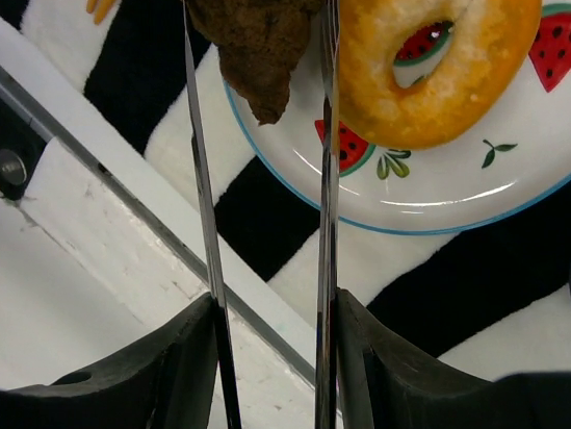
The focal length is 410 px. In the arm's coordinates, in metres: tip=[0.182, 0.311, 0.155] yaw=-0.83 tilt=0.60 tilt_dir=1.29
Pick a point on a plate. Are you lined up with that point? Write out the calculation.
Plate: at (556, 117)
Going straight down, the gripper lands at: (343, 216)
Offset right in the picture ≈ 0.098 m
Offset up in the picture ≈ 0.057 m
Picture right, in the arm's axes = (cos(yaw), sin(yaw)) = (cos(-0.83), sin(-0.83)) = (0.675, -0.738)
Picture up, in the arm's axes = (-sin(yaw), cos(yaw)) = (0.738, 0.675)
Move = offset right · picture right + offset up · picture up = 0.098 · (0.675, -0.738) + 0.057 · (0.738, 0.675) = (0.108, -0.034) m
Target = tip + move = (0.182, 0.311) + (0.108, -0.034) = (0.290, 0.277) m
Length of the move = √(0.108² + (-0.034)²) = 0.113 m
Lined up (within 0.02 m)? 0.113 ≥ 0.02, so no
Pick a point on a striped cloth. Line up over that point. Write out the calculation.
Striped cloth: at (478, 297)
Going straight down, the gripper lands at: (343, 216)
Offset right in the picture ≈ 0.079 m
Offset up in the picture ≈ -0.047 m
Picture right, in the arm's axes = (cos(yaw), sin(yaw)) = (cos(-0.83), sin(-0.83)) = (0.675, -0.738)
Picture up, in the arm's axes = (-sin(yaw), cos(yaw)) = (0.738, 0.675)
Move = offset right · picture right + offset up · picture up = 0.079 · (0.675, -0.738) + (-0.047) · (0.738, 0.675) = (0.019, -0.090) m
Target = tip + move = (0.182, 0.311) + (0.019, -0.090) = (0.201, 0.221) m
Length of the move = √(0.019² + (-0.090)²) = 0.092 m
Lined up before moving (within 0.02 m)? 0.092 ≥ 0.02, so no
